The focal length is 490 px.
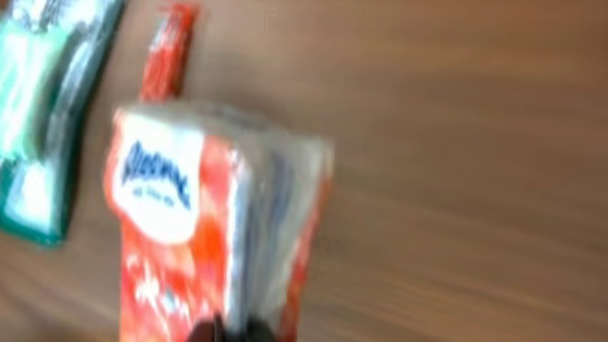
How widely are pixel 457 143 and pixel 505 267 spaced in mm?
75

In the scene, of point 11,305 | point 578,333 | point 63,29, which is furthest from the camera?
point 11,305

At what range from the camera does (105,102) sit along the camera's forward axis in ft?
1.302

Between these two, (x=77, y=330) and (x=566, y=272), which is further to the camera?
(x=77, y=330)

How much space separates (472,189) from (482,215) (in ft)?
0.051

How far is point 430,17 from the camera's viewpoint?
0.311 m

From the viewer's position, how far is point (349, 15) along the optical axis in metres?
0.328

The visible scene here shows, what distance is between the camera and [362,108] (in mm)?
323

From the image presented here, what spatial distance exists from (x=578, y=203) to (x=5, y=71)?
1.410ft

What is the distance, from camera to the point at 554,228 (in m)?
0.284

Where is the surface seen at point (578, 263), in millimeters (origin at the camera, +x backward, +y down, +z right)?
(-280, 49, 143)

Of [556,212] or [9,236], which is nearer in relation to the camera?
[556,212]

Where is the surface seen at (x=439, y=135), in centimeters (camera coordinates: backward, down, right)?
(-30.6, -2.1, 7.9)

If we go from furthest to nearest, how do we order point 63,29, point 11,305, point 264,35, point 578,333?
point 11,305 > point 63,29 > point 264,35 > point 578,333

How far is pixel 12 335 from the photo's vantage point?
42.5 centimetres

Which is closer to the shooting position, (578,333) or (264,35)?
(578,333)

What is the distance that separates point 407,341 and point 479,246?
0.071 meters

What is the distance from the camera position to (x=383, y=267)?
1.028 feet

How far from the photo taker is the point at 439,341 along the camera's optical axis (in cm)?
30.1

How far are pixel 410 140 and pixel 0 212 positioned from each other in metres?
0.366

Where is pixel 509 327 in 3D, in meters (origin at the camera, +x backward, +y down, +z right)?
(-0.289, 0.087, 0.113)

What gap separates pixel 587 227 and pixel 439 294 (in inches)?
3.35

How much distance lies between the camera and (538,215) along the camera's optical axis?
0.287 m
